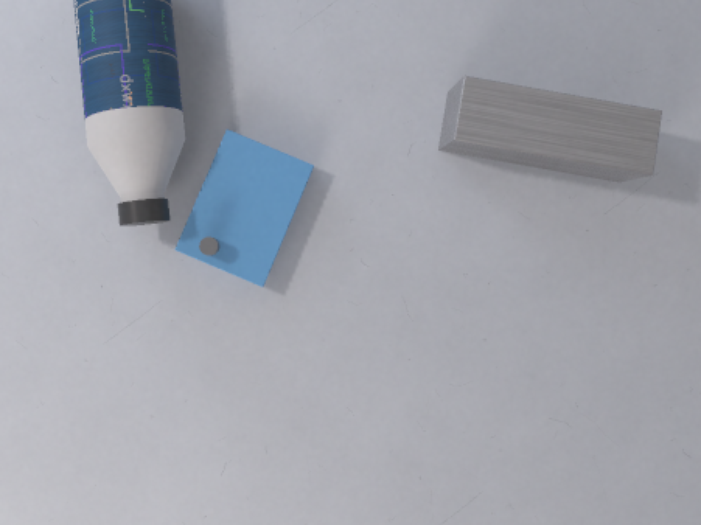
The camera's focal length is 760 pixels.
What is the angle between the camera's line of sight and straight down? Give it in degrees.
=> 5
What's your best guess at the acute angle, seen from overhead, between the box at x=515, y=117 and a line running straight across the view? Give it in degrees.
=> 10
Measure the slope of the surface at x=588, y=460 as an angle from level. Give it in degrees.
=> 0
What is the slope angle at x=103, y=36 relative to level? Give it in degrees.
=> 17
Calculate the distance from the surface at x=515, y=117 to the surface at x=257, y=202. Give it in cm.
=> 16.1
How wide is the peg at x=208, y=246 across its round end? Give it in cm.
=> 1.1
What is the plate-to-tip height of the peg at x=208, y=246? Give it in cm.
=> 1.4
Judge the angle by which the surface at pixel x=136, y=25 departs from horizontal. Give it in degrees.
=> 22
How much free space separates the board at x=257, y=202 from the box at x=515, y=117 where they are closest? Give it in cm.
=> 8.1
